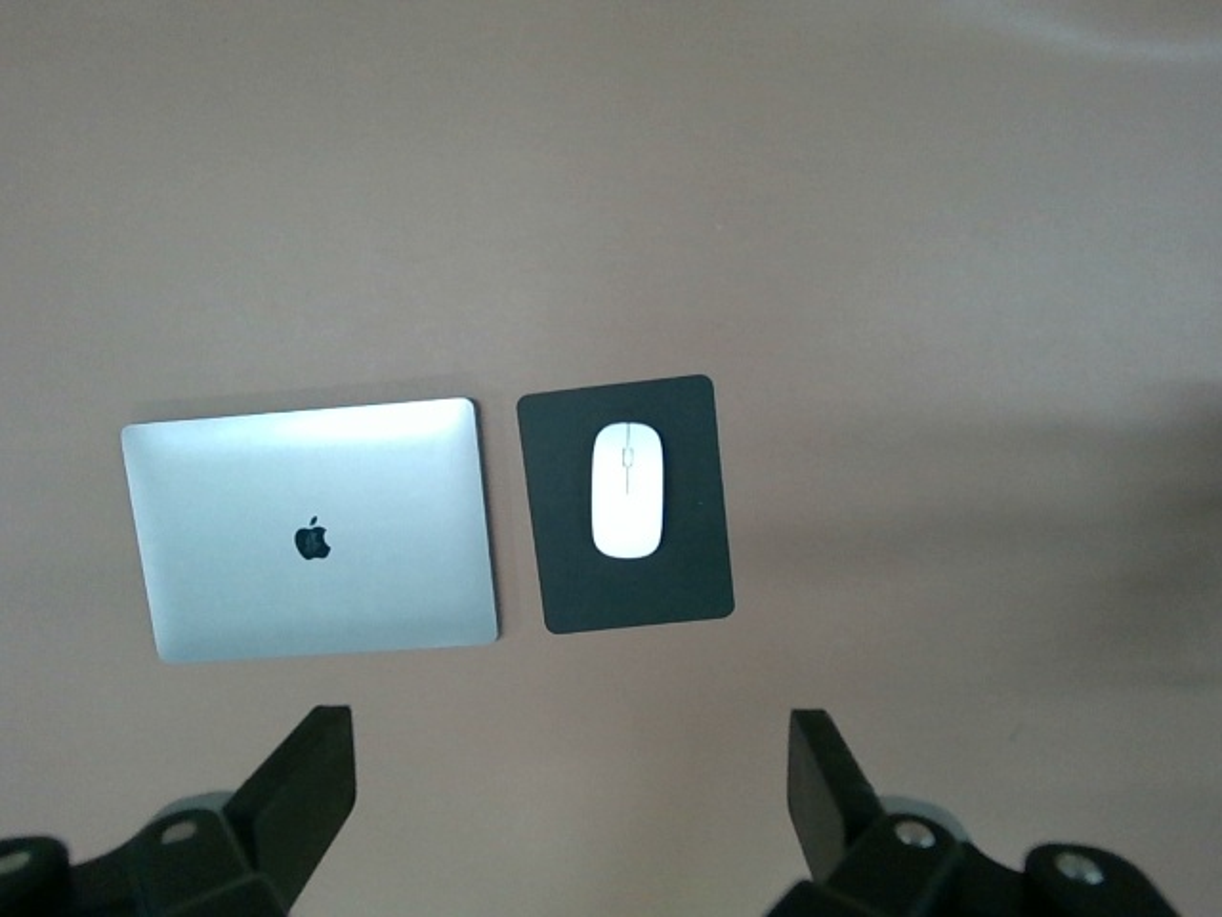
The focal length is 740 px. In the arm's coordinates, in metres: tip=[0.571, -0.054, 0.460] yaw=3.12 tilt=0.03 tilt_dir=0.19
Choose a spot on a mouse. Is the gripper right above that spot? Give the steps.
Mouse: pixel (629, 490)
Going straight down, the gripper lands at: (618, 491)
Gap right in the image ≈ 0.008 m
Gap up in the image ≈ 0.000 m
Image right, in the arm's axes = (cos(yaw), sin(yaw)) = (cos(3.12), sin(3.12)) = (-1.000, 0.022)
Image up, in the arm's axes = (-sin(yaw), cos(yaw)) = (-0.022, -1.000)
Move = gap right * image right + gap up * image up = 0.008 * (-1.000, 0.022) + 0.000 * (-0.022, -1.000) = (-0.008, 0.000) m
New position = tip + move = (0.571, -0.054) + (-0.008, 0.000) = (0.563, -0.054) m
Distance to move = sqrt((-0.008)^2 + 0.000^2) = 0.008 m
Lined up (within 0.02 m)? 0.008 < 0.02, so yes
